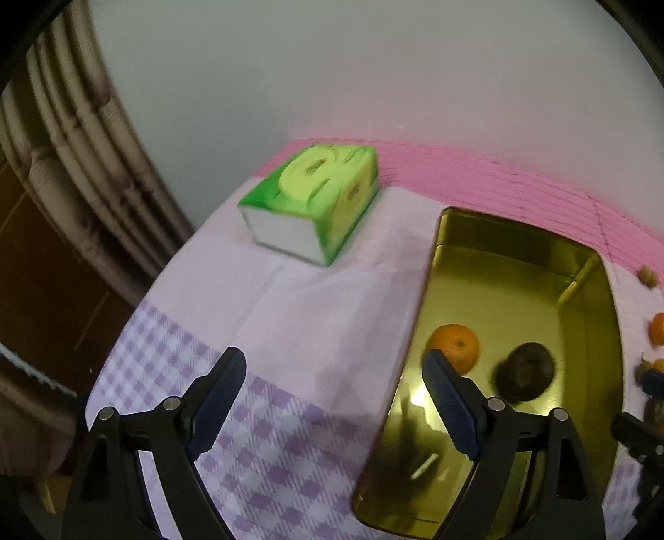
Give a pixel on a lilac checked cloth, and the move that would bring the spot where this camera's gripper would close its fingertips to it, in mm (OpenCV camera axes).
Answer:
[257, 457], offset (-54, 93, 17)

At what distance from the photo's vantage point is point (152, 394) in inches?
7.49

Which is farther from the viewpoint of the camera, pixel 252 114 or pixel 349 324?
pixel 252 114

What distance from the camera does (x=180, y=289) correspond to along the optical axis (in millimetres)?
266

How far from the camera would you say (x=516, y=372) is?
0.131 metres

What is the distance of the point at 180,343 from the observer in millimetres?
221

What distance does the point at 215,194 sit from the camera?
0.728 meters

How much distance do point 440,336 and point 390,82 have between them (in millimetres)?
367

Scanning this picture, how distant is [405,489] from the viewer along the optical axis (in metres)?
0.122

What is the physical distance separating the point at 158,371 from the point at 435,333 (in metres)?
0.259

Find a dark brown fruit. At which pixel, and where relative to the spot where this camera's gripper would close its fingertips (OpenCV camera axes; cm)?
(525, 371), offset (13.0, 2.7, -0.2)

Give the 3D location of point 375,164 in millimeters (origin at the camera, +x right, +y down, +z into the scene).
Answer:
(49, -134, 270)

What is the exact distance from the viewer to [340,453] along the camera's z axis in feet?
0.474

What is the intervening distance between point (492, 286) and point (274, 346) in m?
0.199

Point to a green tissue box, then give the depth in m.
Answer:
(315, 204), 0.209 m

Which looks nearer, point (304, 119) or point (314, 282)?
point (314, 282)

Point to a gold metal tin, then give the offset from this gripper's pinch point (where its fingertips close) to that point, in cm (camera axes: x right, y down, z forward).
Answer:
(515,258), offset (18.2, -5.7, 7.7)

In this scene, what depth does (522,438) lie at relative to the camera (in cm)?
5.1

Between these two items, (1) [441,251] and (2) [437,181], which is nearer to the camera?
(1) [441,251]

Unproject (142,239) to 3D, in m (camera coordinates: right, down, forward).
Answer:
(-0.748, -0.159, 0.786)

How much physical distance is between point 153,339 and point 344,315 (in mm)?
216
